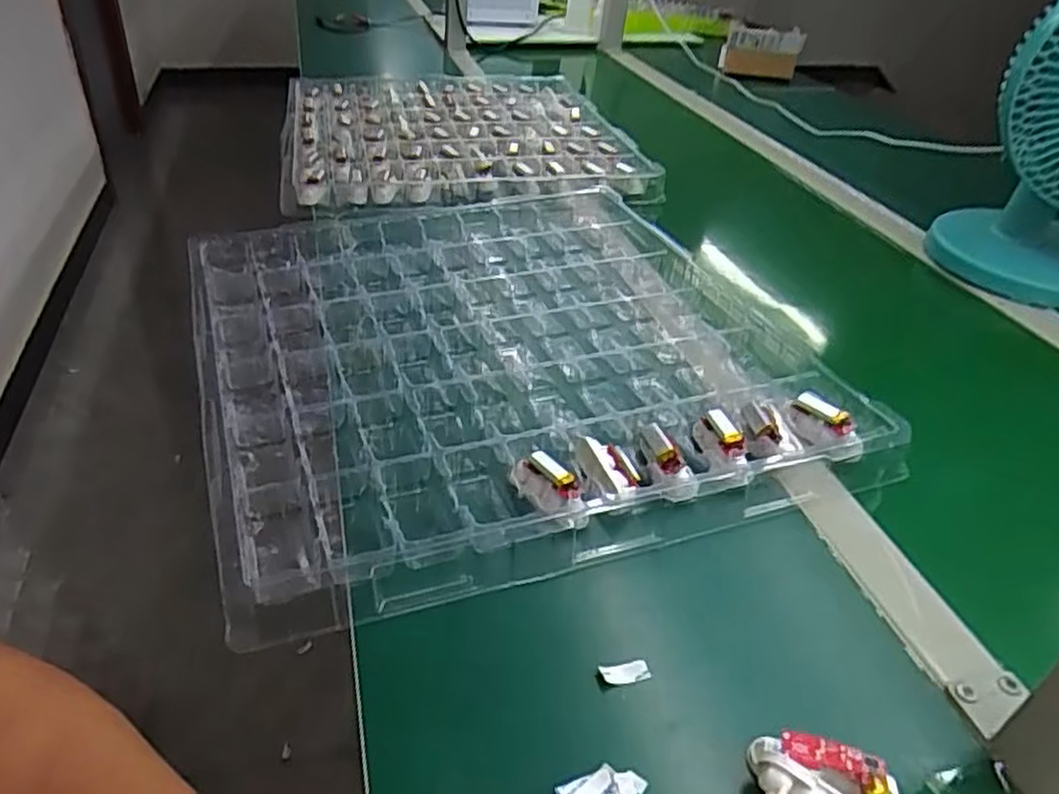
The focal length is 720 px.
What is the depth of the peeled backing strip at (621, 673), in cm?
38.2
